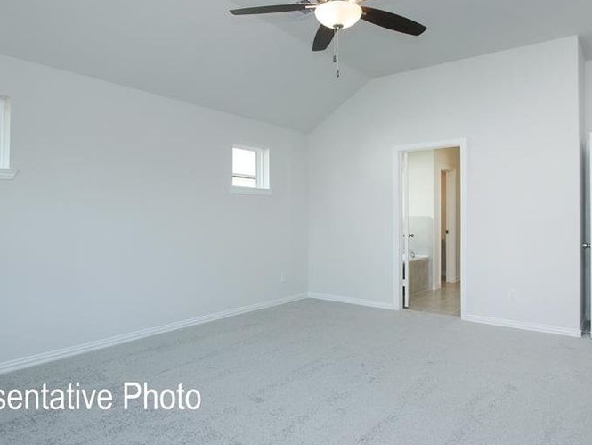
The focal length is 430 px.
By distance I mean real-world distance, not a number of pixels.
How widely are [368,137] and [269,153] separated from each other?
1358 millimetres

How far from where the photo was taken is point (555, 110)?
419cm

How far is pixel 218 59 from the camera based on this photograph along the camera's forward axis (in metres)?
4.28

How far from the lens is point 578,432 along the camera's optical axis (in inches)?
91.3

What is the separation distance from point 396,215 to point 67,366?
151 inches

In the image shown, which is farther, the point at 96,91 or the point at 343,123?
the point at 343,123

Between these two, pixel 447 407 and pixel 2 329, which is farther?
pixel 2 329

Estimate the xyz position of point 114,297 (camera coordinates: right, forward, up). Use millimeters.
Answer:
(-1707, 4163, -700)

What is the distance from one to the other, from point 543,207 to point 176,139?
3.95 m

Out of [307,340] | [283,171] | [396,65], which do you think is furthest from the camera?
[283,171]

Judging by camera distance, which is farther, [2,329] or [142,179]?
[142,179]

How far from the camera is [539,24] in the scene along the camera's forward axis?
381 centimetres

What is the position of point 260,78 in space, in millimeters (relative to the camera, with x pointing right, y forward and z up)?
(-394, 4785, 1633)

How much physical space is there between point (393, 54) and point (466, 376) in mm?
3407

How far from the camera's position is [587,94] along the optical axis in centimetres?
457

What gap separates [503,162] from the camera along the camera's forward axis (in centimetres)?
454

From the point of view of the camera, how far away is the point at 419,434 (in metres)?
2.36

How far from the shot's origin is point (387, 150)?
18.0 ft

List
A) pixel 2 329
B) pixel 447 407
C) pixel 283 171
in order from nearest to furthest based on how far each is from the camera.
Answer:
pixel 447 407, pixel 2 329, pixel 283 171

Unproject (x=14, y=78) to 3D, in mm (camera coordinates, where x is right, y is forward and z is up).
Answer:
(-2222, 3480, 1142)

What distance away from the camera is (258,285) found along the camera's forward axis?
561 cm

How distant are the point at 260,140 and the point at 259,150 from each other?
17 cm

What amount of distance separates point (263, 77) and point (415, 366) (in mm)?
3385
